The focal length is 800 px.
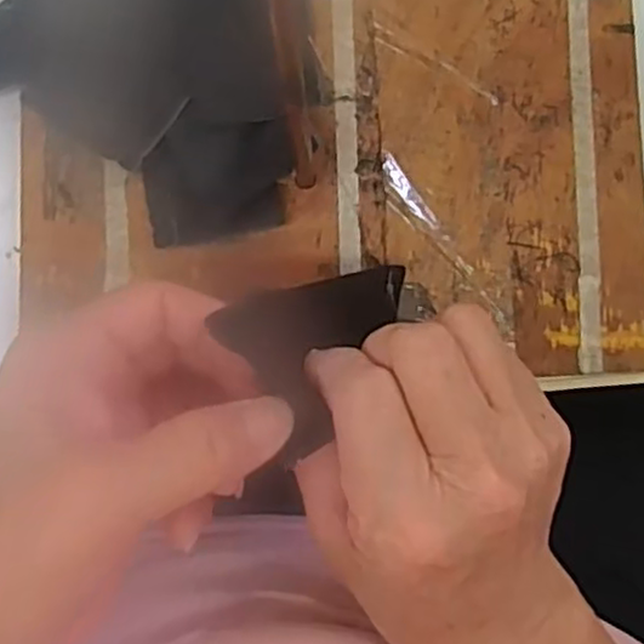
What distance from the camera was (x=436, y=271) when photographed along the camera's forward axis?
1.139ft

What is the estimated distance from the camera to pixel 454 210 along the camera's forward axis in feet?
1.137

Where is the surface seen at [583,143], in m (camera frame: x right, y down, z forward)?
(0.119, -0.081, 0.346)

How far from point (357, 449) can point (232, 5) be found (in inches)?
8.38

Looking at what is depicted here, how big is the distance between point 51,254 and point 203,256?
0.063 meters

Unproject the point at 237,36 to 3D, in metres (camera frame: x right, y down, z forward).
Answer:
(-0.036, -0.123, 0.332)

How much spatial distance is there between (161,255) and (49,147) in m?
0.067

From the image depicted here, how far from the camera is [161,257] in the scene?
1.129 ft

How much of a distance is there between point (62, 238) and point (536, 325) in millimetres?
208

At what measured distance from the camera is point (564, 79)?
34.5cm

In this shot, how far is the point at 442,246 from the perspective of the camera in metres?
0.346

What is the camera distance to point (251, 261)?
1.133ft

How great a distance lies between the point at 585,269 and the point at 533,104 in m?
0.078

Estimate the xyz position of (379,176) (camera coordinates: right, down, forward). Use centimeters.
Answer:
(2.5, -6.5, 34.5)

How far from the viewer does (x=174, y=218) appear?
0.339 metres

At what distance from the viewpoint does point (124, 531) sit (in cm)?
19.8

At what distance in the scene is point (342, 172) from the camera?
34.5 centimetres

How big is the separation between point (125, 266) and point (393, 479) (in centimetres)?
18.1
